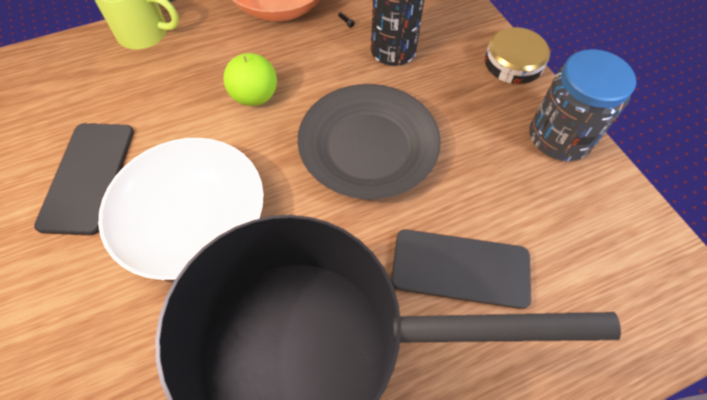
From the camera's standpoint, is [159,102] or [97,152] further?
[159,102]

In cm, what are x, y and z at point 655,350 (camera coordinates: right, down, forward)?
(31.5, 15.7, 48.7)

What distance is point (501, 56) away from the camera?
0.647m

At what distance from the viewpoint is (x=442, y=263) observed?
20.64 inches

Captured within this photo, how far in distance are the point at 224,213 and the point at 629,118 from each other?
145.4 cm

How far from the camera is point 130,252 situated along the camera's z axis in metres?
0.515

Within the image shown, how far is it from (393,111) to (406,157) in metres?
0.074

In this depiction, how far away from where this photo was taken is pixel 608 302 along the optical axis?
20.13 inches

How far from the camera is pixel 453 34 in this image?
2.357 ft

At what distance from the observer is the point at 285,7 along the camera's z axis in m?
0.741

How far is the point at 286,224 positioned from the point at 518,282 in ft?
0.867

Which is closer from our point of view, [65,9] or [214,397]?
[214,397]

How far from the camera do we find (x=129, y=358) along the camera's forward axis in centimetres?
48.1

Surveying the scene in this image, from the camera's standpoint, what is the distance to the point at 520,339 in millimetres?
369

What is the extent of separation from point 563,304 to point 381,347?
0.674ft

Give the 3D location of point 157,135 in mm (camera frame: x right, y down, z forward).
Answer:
(-260, -86, 622)

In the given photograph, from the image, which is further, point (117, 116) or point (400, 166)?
point (117, 116)
